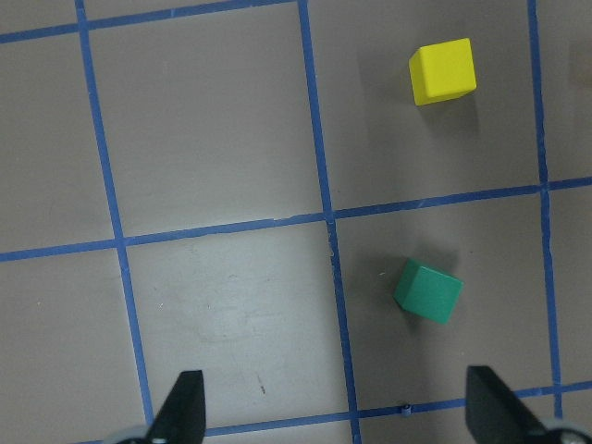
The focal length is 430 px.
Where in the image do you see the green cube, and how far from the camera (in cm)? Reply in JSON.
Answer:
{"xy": [427, 291], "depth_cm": 44.9}

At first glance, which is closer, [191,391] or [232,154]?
[191,391]

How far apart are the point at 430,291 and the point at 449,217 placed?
0.297ft

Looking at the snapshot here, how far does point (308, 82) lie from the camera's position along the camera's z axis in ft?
1.537

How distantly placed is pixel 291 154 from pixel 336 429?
328 mm

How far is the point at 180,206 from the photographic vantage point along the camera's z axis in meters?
0.483

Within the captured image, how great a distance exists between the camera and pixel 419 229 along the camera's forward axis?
1.589 ft

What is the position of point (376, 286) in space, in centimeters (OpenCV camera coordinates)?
(8.7, 7.5, 49.1)

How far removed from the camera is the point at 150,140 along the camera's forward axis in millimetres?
476

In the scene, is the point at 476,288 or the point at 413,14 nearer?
the point at 413,14

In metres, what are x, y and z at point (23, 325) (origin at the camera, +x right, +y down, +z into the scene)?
(-0.323, 0.122, 0.499)

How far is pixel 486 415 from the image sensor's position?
0.130m

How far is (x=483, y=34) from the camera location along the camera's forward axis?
46.2cm

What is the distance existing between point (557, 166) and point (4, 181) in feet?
2.038

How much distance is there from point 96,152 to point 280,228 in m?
0.222

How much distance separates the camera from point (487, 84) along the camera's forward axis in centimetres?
46.7

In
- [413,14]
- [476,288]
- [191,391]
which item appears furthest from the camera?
[476,288]

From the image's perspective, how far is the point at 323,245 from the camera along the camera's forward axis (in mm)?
487
